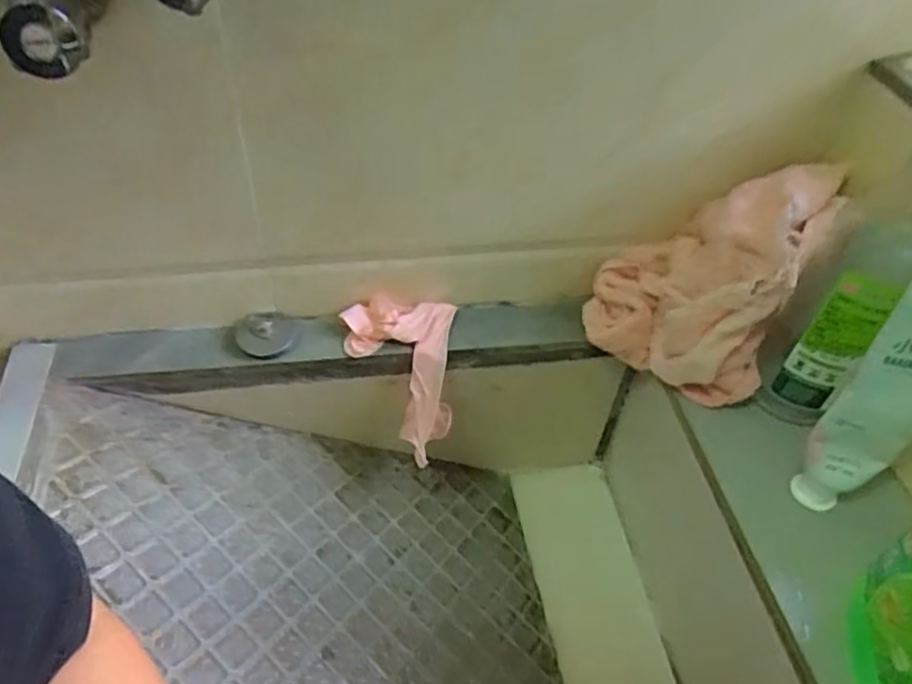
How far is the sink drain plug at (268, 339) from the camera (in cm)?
50.6
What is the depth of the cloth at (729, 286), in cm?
47.0
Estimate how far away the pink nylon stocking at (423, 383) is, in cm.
52.6
